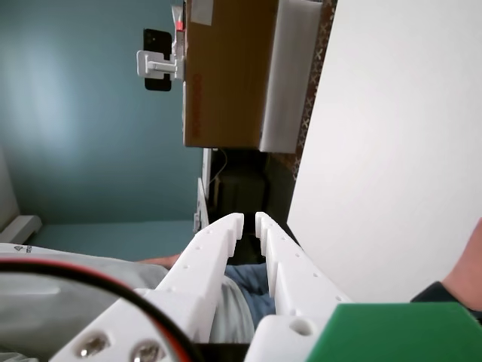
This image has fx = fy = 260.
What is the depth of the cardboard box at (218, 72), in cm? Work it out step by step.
Actual span ≈ 25.7 cm
Edge pixels: (185, 72), (268, 74)
Span in pixels = √((268 - 185)² + (74 - 72)²) = 83 px
Depth = focal length × actual span / span in pixels = 260 × 25.7 / 83 = 80.5 cm
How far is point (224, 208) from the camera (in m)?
2.558
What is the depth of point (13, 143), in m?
2.783
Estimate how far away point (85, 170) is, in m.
3.054
